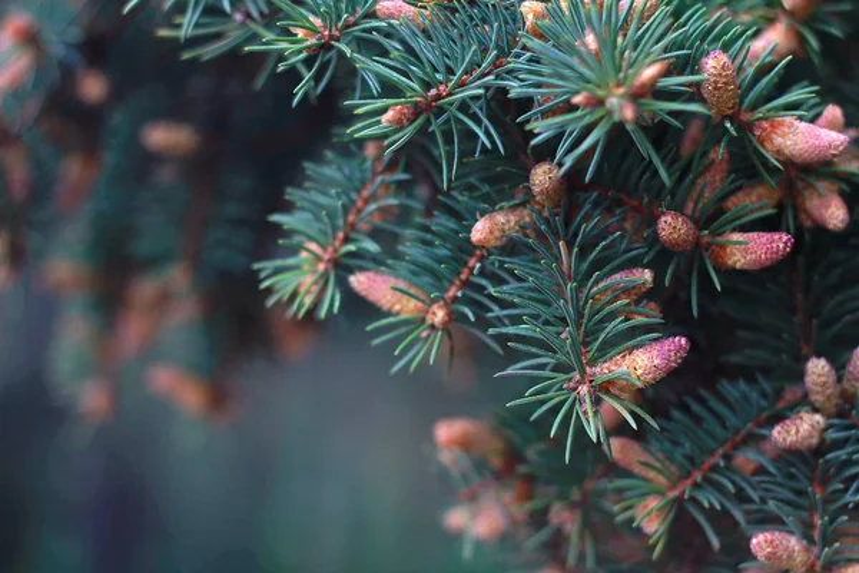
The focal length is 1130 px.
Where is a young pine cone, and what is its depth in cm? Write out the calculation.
Pixel: (643, 366)
Edge pixels: (600, 386), (687, 344)
Size in pixels = √((687 - 600)² + (386 - 344)²) = 97 px
Physical size ≈ 2.5 cm
Depth = focal length · physical size / size in pixels = 1130 · 2.5 / 97 = 29.1 cm
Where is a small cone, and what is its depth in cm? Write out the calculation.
Pixel: (799, 141)
Edge pixels: (752, 132), (846, 148)
Size in pixels = √((846 - 752)² + (148 - 132)²) = 95 px
Physical size ≈ 2.6 cm
Depth = focal length · physical size / size in pixels = 1130 · 2.6 / 95 = 30.9 cm
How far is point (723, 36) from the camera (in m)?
0.328
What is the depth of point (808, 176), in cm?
32.6
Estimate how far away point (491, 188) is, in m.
0.336
